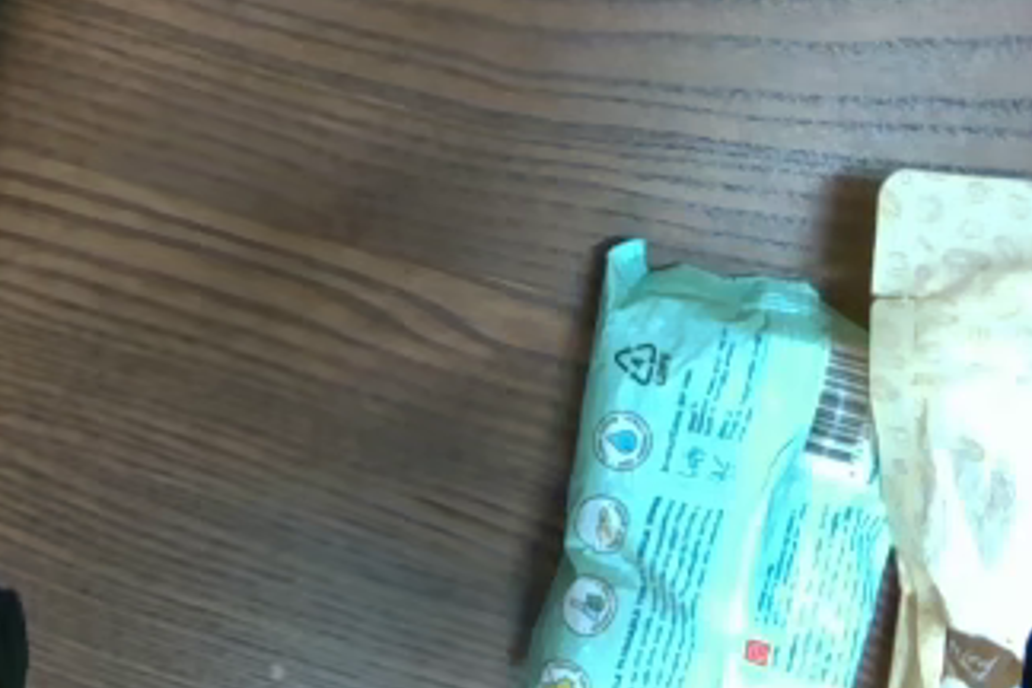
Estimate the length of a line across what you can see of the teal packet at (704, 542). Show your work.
Actual size ≈ 7.0 cm
Edges: (567, 516), (880, 576)
Size in pixels = √((880 - 567)² + (576 - 516)²) = 319 px
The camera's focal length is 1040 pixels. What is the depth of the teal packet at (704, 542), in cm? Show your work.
Depth = focal length · actual size / size in pixels = 1040 · 7.0 / 319 = 22.8 cm
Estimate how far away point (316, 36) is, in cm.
24.9
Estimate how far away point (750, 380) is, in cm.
22.6
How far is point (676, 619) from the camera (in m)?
0.226
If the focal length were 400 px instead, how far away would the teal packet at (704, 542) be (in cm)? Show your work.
Depth = focal length · actual size / size in pixels = 400 · 7.0 / 319 = 8.8 cm
